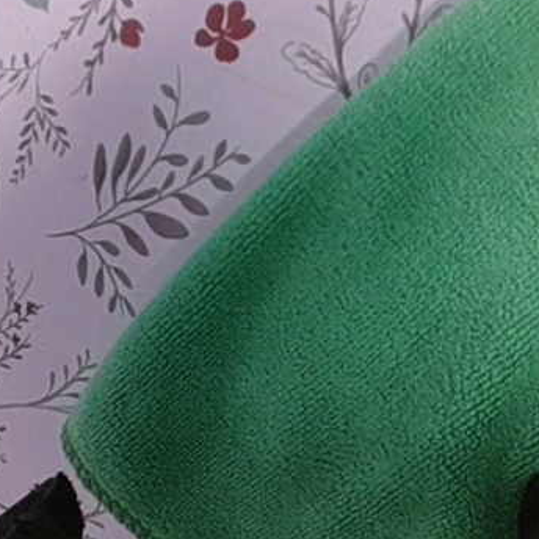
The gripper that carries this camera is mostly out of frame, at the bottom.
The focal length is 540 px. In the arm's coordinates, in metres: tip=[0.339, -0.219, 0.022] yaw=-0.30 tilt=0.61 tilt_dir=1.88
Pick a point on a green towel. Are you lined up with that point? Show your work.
Green towel: pixel (528, 264)
Spot straight below the gripper: (329, 484)
Error right in the picture ≈ 0.040 m
Error up in the picture ≈ 0.047 m
Picture right, in the arm's axes = (cos(yaw), sin(yaw)) = (cos(-0.30), sin(-0.30)) = (0.955, -0.296)
Picture up, in the arm's axes = (-sin(yaw), cos(yaw)) = (0.296, 0.955)
Move = error right × picture right + error up × picture up = 0.040 × (0.955, -0.296) + 0.047 × (0.296, 0.955) = (0.052, 0.033) m
Goal = tip + move = (0.339, -0.219) + (0.052, 0.033) = (0.391, -0.186) m
Length of the move = √(0.052² + 0.033²) = 0.062 m
Lined up (within 0.02 m)? 0.062 ≥ 0.02, so no
